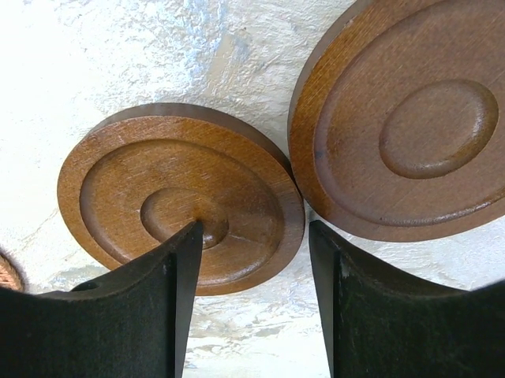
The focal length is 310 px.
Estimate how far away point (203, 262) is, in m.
0.161
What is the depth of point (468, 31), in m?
0.091
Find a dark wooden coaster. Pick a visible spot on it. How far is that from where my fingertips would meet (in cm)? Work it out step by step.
Where the fingertips would meet: at (255, 226), depth ≈ 15.0 cm
Dark wooden coaster: at (160, 167), depth ≈ 12.4 cm
Ahead = object depth − fingertip depth = 12.4 − 15.0 = -2.6 cm
Right of the fingertips ≈ -3.8 cm
Down from the fingertips ≈ -2.6 cm
Total distance = √(ahead² + right² + down²) = √((-2.6)² + (-3.8)² + (-2.6)²) = 5.3 cm
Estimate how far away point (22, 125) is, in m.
0.122
